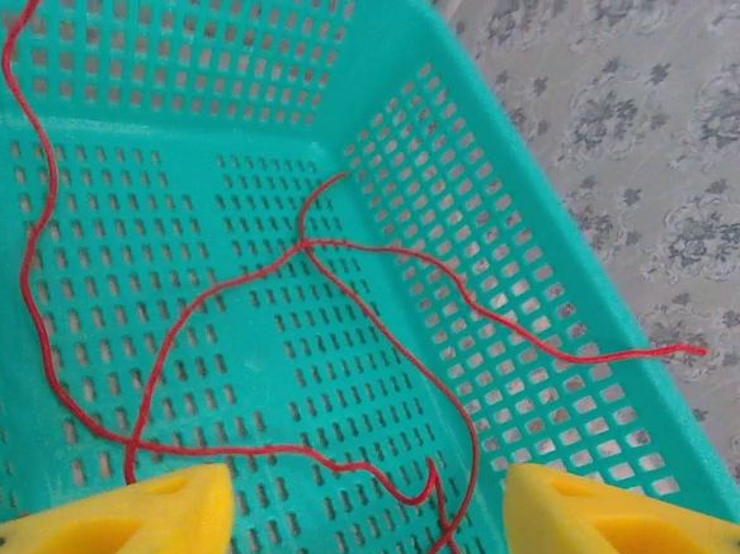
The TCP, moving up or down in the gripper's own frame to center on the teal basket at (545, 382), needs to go 67 mm down.
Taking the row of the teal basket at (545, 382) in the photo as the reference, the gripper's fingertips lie below it.
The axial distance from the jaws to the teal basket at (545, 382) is 136 mm.
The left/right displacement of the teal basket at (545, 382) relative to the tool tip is 88 mm right.
